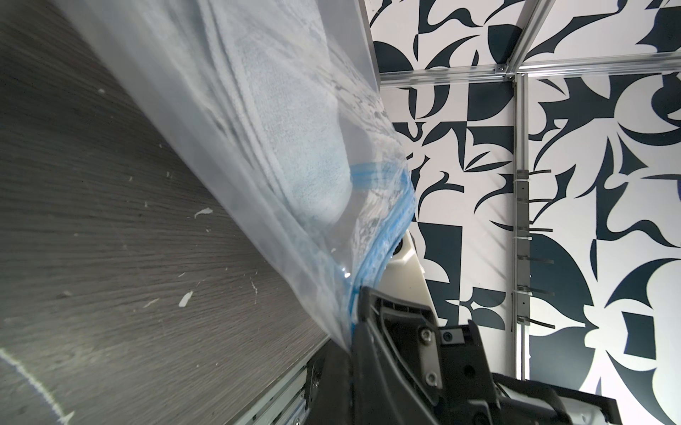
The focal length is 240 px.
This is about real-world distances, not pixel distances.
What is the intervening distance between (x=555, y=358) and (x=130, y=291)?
2.919ft

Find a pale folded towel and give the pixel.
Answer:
(295,147)

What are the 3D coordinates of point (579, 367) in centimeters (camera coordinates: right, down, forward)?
(59.2, 38.9, 60.5)

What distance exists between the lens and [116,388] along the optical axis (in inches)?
5.33

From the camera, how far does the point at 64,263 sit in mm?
113

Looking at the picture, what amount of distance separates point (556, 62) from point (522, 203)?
41.6cm

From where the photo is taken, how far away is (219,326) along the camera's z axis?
20.6 cm

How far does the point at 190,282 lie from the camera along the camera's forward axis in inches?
6.93

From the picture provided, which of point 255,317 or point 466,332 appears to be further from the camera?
point 255,317

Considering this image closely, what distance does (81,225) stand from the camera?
0.386ft

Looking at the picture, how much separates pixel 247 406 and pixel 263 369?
3.3 cm

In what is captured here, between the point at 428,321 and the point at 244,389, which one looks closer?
the point at 428,321

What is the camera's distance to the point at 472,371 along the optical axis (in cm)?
13.9

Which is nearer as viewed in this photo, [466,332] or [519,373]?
[466,332]

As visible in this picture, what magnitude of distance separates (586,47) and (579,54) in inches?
0.99

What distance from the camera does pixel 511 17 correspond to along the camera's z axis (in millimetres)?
613

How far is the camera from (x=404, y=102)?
0.862 metres

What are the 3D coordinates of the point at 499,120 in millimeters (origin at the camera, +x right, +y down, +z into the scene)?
(486, -251, 759)
